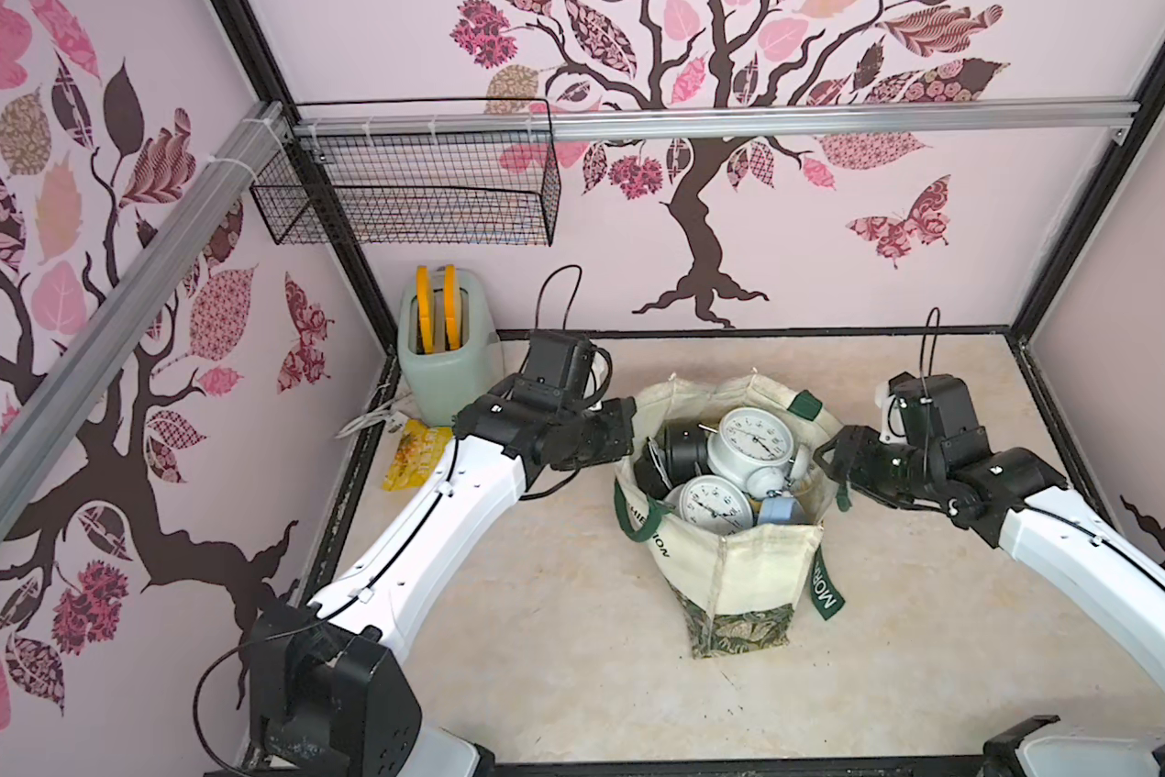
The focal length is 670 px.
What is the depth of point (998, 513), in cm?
55.7
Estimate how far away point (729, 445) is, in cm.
85.2
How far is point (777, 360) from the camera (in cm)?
120.9
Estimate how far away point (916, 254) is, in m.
1.17
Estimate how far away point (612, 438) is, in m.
0.73
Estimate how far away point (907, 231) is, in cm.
114.9
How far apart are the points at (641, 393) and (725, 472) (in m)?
0.15
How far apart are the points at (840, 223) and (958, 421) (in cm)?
59.5
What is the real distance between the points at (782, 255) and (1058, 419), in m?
0.57
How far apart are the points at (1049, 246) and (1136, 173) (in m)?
0.19
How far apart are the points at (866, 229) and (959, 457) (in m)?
0.62
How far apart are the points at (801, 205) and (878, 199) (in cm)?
12.5
